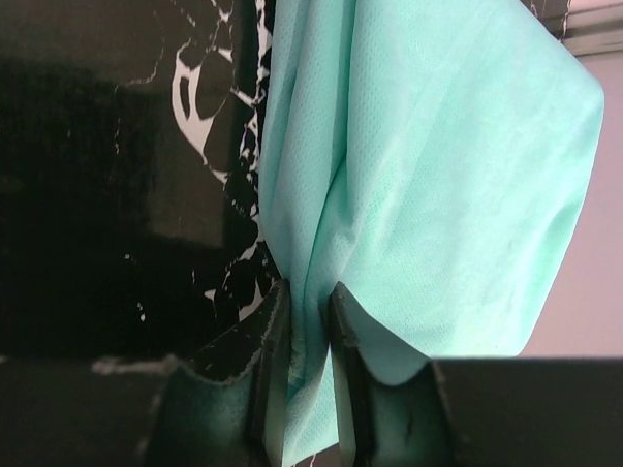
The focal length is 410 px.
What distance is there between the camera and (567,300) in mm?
340

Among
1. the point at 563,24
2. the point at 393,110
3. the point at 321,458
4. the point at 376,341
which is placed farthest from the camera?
the point at 563,24

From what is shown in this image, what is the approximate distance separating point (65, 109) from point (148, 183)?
0.027 m

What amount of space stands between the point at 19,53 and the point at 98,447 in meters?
0.095

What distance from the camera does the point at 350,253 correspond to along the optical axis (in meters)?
0.143

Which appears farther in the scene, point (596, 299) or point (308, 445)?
point (596, 299)

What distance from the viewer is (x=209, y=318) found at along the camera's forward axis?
0.134m

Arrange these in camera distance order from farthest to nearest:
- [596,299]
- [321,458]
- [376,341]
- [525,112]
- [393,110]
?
[596,299]
[525,112]
[321,458]
[393,110]
[376,341]

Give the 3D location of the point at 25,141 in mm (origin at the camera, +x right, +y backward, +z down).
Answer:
(-66, -93, -21)

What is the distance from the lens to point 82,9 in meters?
0.096

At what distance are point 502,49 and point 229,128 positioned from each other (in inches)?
5.84

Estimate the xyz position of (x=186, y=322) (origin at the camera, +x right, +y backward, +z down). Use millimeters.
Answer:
(-40, -129, 28)

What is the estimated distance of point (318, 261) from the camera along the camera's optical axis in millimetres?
136

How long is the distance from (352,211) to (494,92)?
117 mm

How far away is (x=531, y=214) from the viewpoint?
0.245 metres

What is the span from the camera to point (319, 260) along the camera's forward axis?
0.446 ft

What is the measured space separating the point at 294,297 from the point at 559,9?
0.947 ft

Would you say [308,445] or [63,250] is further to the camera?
[308,445]

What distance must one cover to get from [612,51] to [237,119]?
340 mm

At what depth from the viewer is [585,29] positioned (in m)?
0.321

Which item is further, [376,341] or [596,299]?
[596,299]

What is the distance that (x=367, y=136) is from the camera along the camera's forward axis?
0.453 ft

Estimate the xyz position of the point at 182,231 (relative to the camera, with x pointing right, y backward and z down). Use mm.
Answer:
(-39, -122, 0)
